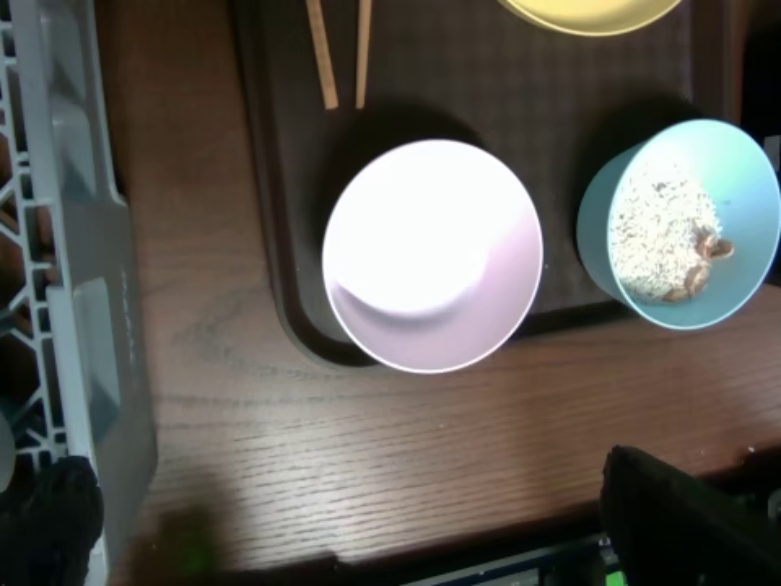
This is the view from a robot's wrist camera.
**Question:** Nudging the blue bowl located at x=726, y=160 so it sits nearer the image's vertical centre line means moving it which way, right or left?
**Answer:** left

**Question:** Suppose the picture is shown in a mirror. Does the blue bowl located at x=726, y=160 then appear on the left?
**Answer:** yes

